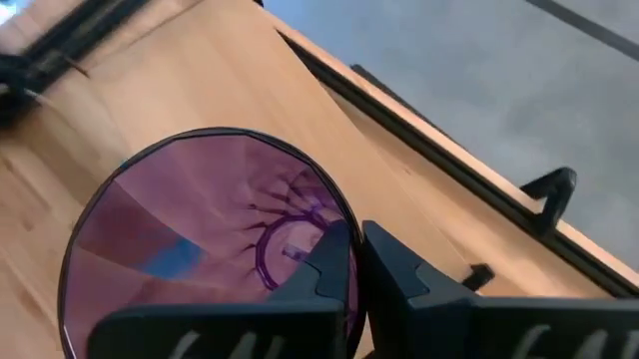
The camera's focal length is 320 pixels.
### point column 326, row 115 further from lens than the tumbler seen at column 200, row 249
Yes

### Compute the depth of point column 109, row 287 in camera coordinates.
It's about 12.1 centimetres away.

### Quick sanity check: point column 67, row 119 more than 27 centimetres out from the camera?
Yes

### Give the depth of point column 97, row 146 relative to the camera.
Point column 97, row 146 sits about 50.4 centimetres away.

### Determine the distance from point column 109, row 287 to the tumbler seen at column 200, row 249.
Around 3.4 centimetres.

